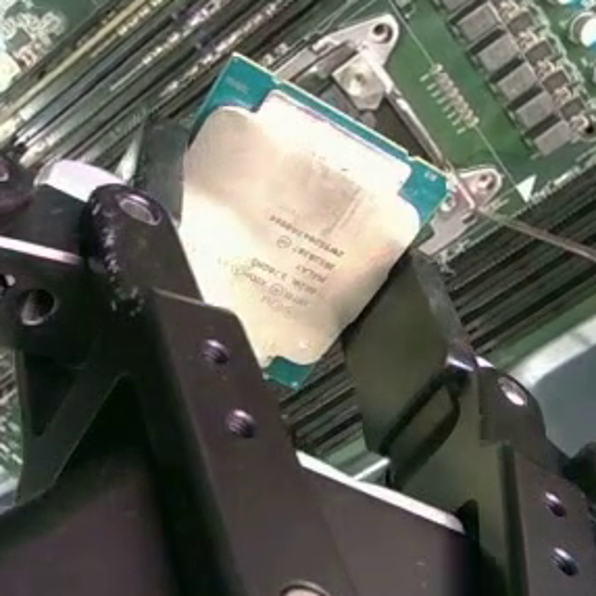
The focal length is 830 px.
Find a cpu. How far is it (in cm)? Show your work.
Location: (303, 219)
Edges: (194, 132), (375, 289)
Span in the image = √((375 − 194)² + (289 − 132)²) = 240 px
True span ≈ 4.3 cm
Depth = focal length × true span / span in the image = 830 × 4.3 / 240 = 14.9 cm
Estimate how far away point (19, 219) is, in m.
0.11
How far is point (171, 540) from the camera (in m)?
0.07
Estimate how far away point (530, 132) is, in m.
0.24
